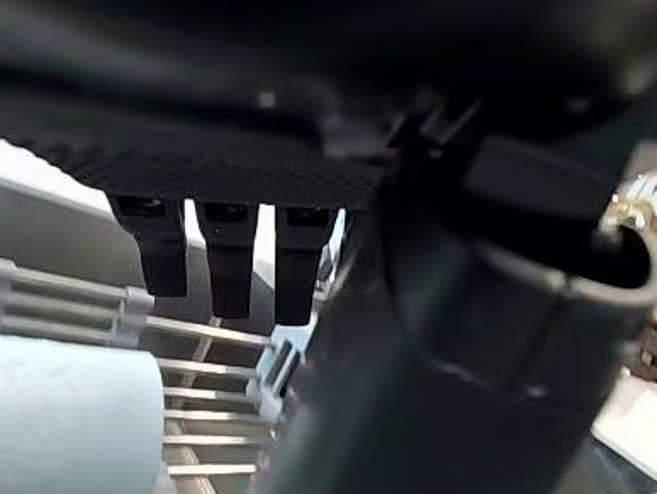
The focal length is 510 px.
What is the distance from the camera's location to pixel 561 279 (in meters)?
0.06

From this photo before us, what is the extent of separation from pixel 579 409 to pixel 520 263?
2.0 centimetres

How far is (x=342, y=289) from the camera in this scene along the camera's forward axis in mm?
70

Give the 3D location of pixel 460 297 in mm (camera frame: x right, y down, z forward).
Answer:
(14, 6, 56)

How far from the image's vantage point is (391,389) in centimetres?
5.9

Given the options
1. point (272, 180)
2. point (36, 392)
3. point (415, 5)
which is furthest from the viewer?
point (36, 392)

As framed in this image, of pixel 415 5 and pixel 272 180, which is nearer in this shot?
pixel 415 5

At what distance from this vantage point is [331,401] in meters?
0.07

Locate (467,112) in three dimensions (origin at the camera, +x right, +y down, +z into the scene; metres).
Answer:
(0.015, -0.014, 0.059)

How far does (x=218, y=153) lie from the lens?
6.8cm

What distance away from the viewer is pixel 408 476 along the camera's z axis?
0.06 m

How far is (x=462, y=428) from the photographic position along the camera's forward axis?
6.0 centimetres

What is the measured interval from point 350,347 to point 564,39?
38 mm

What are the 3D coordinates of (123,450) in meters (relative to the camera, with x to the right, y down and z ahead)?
(-0.077, 0.075, 0.180)

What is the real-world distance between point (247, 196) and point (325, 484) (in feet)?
0.17

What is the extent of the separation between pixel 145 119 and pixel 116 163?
2.4cm

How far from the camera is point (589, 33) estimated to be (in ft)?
0.17

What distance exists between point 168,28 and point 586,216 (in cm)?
4.9

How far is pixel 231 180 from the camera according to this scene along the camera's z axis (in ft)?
0.28

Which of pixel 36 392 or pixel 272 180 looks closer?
pixel 272 180

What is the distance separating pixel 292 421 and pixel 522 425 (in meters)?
0.03

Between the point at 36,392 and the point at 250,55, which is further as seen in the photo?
the point at 36,392

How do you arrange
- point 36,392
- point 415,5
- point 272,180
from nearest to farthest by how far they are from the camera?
point 415,5 → point 272,180 → point 36,392
